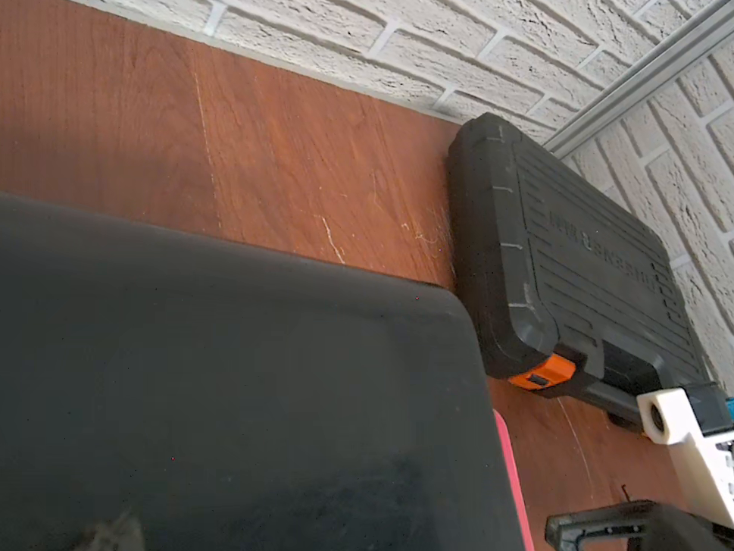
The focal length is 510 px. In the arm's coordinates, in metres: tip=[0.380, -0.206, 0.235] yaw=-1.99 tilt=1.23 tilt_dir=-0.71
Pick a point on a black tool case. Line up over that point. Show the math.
Black tool case: at (563, 272)
Spot straight below the gripper: (302, 550)
Gap right in the image ≈ 0.317 m
Gap up in the image ≈ 0.256 m
Image right, in the arm's axes = (cos(yaw), sin(yaw)) = (cos(-1.99), sin(-1.99)) = (-0.407, -0.913)
Image up, in the arm's axes = (-sin(yaw), cos(yaw)) = (0.913, -0.407)
Move = gap right · image right + gap up · image up = 0.317 · (-0.407, -0.913) + 0.256 · (0.913, -0.407) = (0.105, -0.394) m
Goal = tip + move = (0.380, -0.206) + (0.105, -0.394) = (0.485, -0.600) m
Distance to move = √(0.105² + (-0.394)²) = 0.408 m
Already lined up (within 0.02 m)? 0.408 ≥ 0.02, so no
